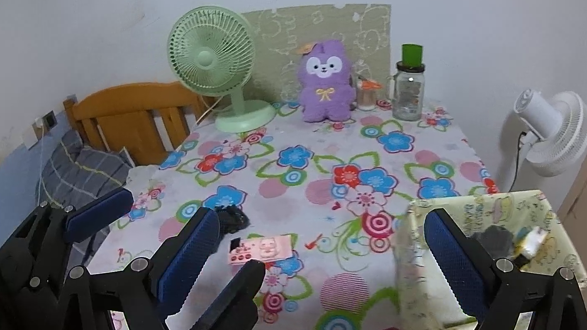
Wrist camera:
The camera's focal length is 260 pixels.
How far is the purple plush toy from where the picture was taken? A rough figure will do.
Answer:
62 cm
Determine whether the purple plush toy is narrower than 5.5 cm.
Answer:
nope
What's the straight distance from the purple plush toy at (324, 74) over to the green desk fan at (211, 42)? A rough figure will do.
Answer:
28 cm
